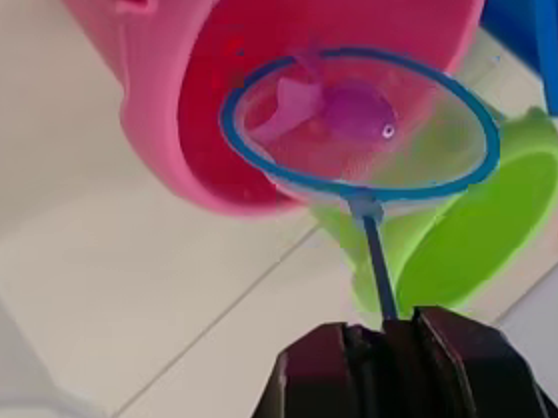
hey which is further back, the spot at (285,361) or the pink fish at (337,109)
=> The pink fish at (337,109)
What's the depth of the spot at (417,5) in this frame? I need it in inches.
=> 9.1 in
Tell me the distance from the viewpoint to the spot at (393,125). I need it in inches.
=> 7.9 in
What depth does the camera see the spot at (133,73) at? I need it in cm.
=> 18.7 cm
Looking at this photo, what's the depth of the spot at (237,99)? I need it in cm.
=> 18.7 cm
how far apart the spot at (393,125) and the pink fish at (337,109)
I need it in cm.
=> 1.5 cm
